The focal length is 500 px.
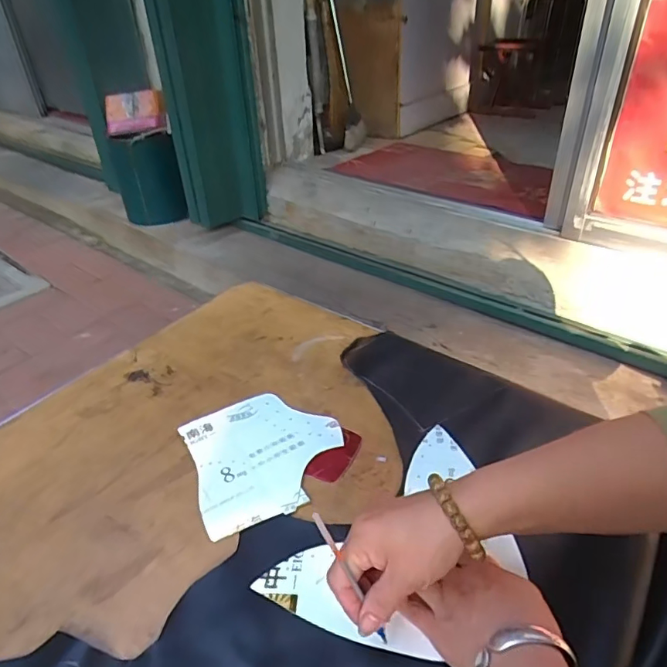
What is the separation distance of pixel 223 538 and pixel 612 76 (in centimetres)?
82.2

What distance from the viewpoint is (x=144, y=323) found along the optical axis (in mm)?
1706

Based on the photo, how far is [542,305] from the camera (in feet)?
4.097

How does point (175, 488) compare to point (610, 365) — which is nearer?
point (175, 488)

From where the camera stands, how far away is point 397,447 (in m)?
0.519

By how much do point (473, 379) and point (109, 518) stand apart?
40.3 cm

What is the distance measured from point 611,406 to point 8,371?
1.698 metres

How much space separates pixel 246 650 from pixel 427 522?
0.568ft

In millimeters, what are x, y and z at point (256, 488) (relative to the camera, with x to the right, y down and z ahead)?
(-73, 148, 485)

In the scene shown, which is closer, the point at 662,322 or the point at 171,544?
the point at 171,544

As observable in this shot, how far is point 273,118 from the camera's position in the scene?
5.770ft

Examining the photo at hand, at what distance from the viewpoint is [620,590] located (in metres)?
0.377

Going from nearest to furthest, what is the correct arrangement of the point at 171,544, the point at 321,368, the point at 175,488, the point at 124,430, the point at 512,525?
the point at 512,525
the point at 171,544
the point at 175,488
the point at 124,430
the point at 321,368

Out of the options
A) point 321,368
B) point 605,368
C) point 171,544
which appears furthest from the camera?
point 605,368

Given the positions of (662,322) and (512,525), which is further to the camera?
(662,322)

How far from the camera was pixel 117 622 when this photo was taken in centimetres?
39.6

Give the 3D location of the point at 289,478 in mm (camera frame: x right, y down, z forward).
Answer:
(-43, 141, 491)

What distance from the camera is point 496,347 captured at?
4.007ft

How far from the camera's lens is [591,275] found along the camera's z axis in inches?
48.09

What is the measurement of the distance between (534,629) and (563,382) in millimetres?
875

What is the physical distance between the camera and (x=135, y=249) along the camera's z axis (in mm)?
2178

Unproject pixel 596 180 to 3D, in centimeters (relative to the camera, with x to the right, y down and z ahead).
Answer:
(54.9, -32.0, 103.8)

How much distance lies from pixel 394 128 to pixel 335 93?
0.345 metres
